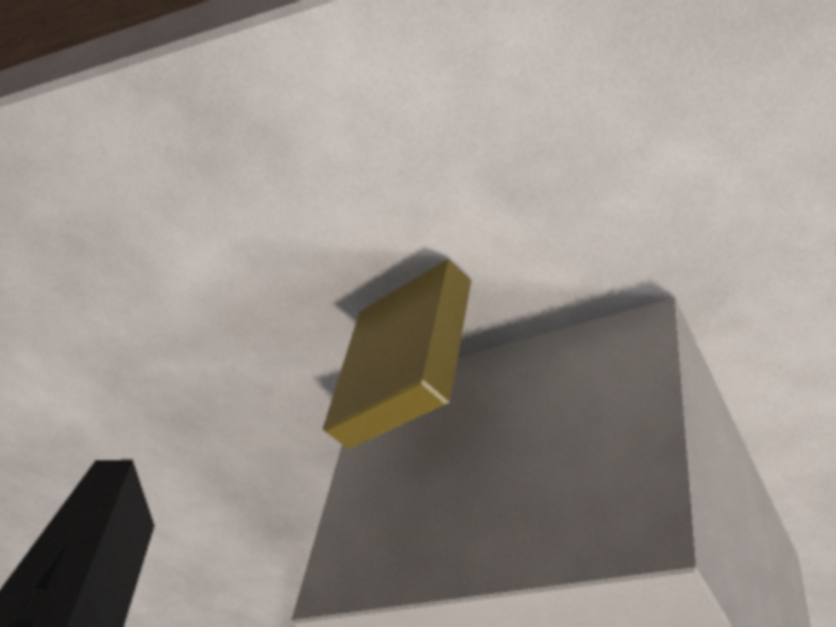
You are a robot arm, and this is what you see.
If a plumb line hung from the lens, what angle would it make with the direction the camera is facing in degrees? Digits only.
45
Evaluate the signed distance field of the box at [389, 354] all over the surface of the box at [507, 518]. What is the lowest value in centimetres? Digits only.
2.0
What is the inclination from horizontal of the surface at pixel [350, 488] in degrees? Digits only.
90
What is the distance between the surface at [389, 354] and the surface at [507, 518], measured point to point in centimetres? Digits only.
5.7
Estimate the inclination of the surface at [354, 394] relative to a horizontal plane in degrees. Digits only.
90
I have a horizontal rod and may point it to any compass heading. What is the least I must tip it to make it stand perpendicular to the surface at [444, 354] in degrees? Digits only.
0
